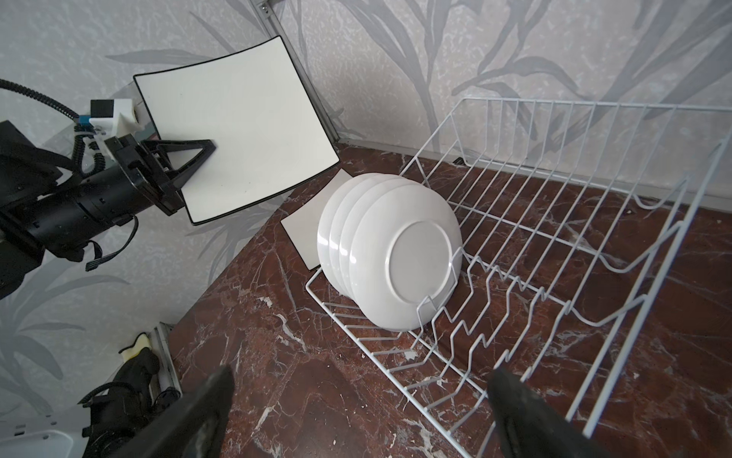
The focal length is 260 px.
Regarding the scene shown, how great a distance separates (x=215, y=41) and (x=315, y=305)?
61.8 centimetres

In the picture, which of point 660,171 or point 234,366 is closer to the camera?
point 660,171

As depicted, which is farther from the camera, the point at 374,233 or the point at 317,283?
the point at 317,283

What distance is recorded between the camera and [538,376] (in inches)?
12.47

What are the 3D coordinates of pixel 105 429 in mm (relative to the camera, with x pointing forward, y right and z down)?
(371, -364, 268)

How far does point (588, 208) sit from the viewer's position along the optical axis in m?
0.400

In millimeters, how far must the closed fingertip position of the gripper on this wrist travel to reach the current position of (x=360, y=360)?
357

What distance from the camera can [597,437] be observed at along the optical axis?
0.271 meters

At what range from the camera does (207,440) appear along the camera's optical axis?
80 mm

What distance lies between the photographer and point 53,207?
0.279m

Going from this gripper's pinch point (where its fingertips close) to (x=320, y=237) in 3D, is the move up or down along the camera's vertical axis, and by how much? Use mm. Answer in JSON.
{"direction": "up", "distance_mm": 42}

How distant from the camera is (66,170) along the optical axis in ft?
0.942

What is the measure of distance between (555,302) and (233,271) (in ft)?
2.280

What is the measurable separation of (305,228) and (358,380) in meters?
0.337

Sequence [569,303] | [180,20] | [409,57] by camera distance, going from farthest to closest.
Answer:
1. [180,20]
2. [409,57]
3. [569,303]

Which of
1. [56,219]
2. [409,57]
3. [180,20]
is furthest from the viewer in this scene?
[180,20]

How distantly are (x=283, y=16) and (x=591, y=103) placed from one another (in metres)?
0.668

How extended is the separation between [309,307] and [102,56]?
1.989 feet

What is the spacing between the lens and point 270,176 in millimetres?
368

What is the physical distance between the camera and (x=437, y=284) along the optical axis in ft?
1.193

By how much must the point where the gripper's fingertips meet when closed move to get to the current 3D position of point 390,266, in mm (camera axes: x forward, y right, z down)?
(230, 43, -8)

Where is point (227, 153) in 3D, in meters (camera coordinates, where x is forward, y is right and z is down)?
(0.361, -0.181, -0.102)

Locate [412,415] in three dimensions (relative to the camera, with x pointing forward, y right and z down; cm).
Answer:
(35.0, 7.6, 23.4)

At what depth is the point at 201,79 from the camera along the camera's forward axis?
0.369 metres

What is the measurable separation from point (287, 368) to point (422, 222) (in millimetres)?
346

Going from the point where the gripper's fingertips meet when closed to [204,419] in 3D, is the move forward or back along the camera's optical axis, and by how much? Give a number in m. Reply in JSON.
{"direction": "back", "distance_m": 0.017}

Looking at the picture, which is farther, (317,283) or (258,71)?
(317,283)
